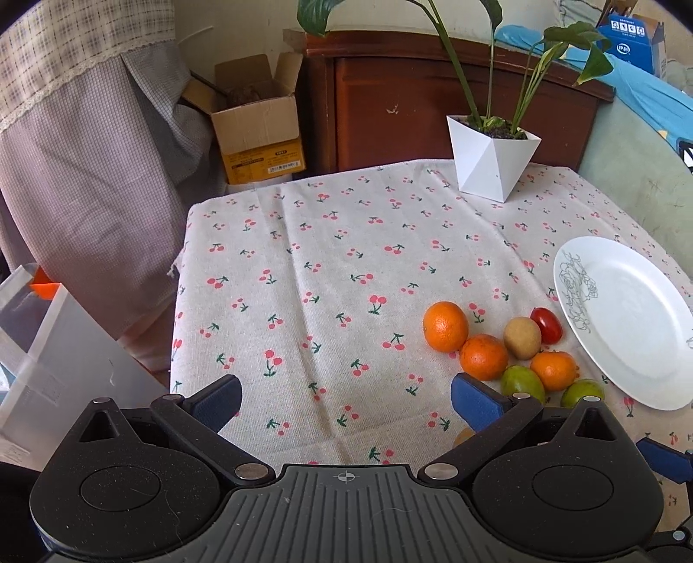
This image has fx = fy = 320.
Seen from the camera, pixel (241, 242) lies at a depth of 27.9 cm.
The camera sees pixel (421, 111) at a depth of 32.8 cm.
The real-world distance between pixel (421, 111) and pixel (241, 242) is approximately 25.3 cm.
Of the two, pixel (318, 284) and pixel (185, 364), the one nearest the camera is pixel (185, 364).
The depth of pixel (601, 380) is 18.4 cm.
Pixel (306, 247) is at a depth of 27.5 cm.
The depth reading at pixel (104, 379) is 27.6 cm.
